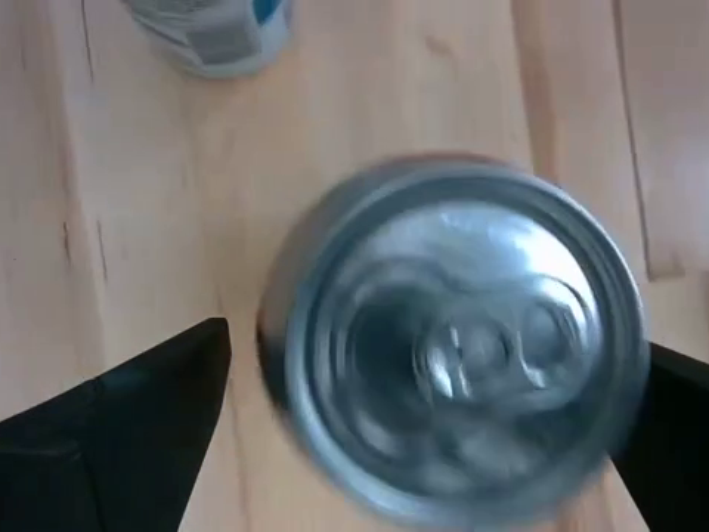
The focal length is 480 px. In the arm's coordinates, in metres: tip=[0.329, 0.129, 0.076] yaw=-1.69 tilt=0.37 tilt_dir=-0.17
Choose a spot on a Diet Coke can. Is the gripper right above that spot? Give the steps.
Diet Coke can: at (454, 343)
Spot straight below the gripper: (411, 342)
Error right in the image ≈ 0.001 m
Error up in the image ≈ 0.006 m
Image right, in the arm's axes = (cos(yaw), sin(yaw)) = (cos(-1.69), sin(-1.69)) = (-0.119, -0.993)
Image up, in the arm's axes = (-sin(yaw), cos(yaw)) = (0.993, -0.119)
Move = error right × image right + error up × image up = 0.001 × (-0.119, -0.993) + 0.006 × (0.993, -0.119) = (0.006, -0.002) m
Target = tip + move = (0.329, 0.129) + (0.006, -0.002) = (0.335, 0.127) m
Length of the move = √(0.006² + (-0.002)²) = 0.006 m
Lined up (within 0.02 m)? 0.006 < 0.02, so yes
